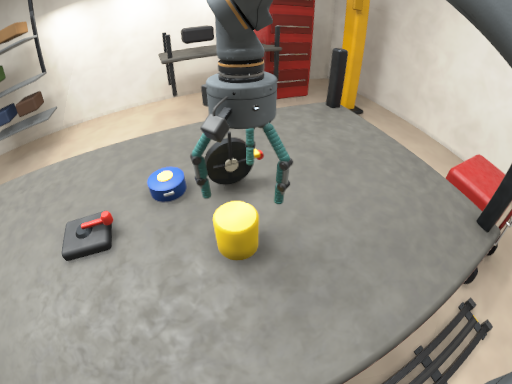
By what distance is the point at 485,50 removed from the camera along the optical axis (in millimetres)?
1567

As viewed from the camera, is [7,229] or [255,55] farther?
[7,229]

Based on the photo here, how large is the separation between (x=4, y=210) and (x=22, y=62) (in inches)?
129.37

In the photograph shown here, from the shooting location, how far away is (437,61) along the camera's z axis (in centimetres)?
221.7

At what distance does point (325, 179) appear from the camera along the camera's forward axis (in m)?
0.71

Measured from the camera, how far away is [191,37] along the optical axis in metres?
2.29

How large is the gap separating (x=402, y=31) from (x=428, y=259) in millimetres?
3441

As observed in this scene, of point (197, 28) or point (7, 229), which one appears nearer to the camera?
point (7, 229)

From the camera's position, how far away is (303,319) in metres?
0.41

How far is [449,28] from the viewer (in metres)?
1.86

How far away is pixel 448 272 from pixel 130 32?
150.82 inches

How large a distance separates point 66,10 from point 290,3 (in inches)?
114.82

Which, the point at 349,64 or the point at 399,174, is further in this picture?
the point at 349,64

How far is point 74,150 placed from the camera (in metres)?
2.43

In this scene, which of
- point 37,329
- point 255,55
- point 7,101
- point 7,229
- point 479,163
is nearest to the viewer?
point 255,55

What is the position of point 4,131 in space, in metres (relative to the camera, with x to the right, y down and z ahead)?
(-3.298, -0.793, 2.038)

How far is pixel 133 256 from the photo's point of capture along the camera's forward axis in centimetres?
50.3

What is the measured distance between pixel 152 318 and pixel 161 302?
3.8cm

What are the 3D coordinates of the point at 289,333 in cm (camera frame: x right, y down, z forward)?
(5.8, 24.7, 38.8)

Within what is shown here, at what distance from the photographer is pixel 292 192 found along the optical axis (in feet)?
2.18

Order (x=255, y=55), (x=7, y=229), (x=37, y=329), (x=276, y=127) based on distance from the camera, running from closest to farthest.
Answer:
(x=255, y=55), (x=37, y=329), (x=7, y=229), (x=276, y=127)

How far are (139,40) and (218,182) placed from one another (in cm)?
327.2

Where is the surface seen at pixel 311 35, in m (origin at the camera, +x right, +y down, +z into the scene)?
(0.742, -2.092, 2.854)
